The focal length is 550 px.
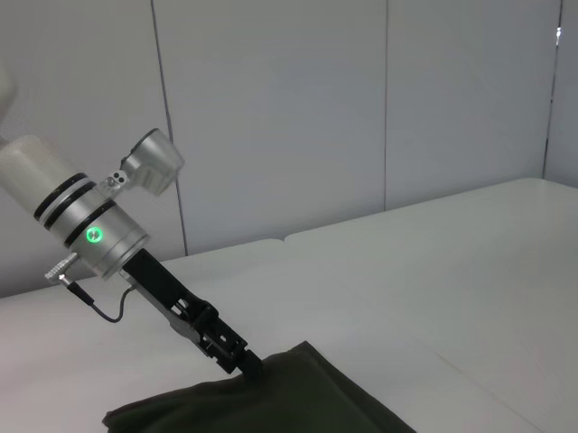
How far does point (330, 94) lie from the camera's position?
89.1 cm

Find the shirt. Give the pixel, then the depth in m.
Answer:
(289,397), 0.511 m

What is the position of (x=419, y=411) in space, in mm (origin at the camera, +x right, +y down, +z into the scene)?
(112, 173, 494)

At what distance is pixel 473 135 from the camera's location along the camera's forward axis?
104.3 cm

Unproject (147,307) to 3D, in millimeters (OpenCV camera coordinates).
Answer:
(-189, 115, 709)

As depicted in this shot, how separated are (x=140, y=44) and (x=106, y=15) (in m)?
0.054

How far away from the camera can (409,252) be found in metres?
0.822

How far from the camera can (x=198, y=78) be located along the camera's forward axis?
2.613 feet

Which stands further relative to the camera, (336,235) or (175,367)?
(336,235)

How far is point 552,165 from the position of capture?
111.1 centimetres

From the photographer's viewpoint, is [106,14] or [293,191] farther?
[293,191]

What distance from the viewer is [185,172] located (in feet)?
2.732

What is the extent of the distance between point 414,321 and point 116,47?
524 millimetres

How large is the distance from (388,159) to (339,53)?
213 mm

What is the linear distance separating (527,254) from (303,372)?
0.422 metres

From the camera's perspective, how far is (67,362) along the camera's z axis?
60.3 cm

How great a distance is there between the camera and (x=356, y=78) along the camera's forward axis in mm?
902

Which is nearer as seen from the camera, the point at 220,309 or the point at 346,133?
the point at 220,309
